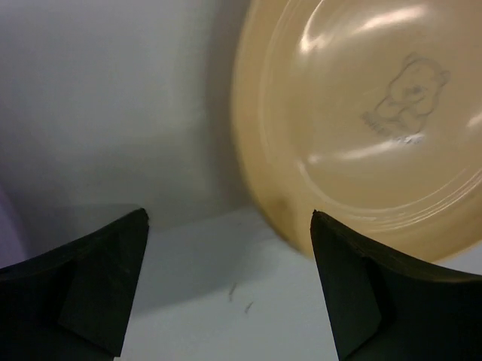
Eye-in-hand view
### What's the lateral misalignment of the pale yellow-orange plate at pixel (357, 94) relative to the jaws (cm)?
right 6.7

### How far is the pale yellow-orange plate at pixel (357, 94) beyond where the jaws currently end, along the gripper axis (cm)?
5.1

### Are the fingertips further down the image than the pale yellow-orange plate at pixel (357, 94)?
yes

